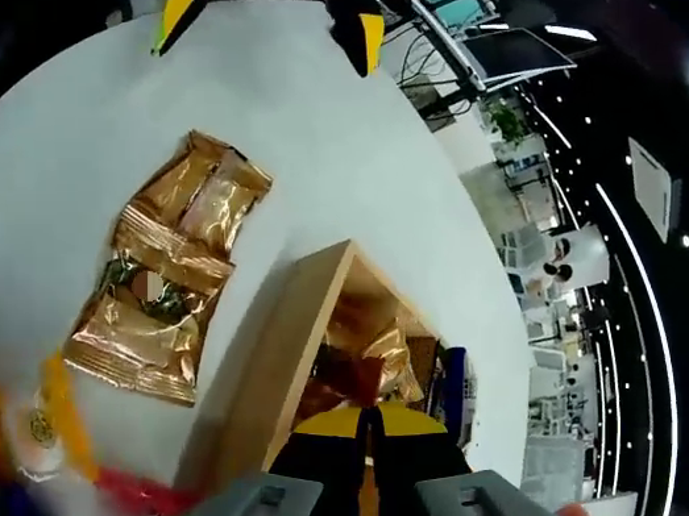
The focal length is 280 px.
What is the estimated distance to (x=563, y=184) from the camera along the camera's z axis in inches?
150.09

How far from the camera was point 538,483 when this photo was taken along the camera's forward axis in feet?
1.974

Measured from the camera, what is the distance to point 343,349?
0.148m

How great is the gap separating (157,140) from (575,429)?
5.753m

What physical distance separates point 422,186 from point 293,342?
1.049 ft

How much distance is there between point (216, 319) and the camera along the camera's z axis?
12.7cm

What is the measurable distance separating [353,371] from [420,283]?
7.17 inches

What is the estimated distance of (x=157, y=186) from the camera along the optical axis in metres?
0.108

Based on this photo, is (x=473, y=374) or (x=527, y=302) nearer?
(x=473, y=374)

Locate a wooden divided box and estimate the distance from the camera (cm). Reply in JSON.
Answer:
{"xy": [265, 383], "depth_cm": 10.9}

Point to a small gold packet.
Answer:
(390,354)

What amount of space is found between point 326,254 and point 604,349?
216.08 inches

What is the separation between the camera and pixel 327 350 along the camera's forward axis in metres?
0.145

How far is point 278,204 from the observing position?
17.8 centimetres

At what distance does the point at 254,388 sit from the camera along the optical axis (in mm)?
111

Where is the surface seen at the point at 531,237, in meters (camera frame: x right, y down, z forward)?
(2.236, -0.290, 2.797)

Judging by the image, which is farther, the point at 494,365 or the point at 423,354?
the point at 494,365

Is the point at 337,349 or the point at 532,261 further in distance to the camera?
the point at 532,261

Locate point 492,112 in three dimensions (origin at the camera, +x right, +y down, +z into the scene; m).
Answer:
(1.041, -1.098, 1.623)
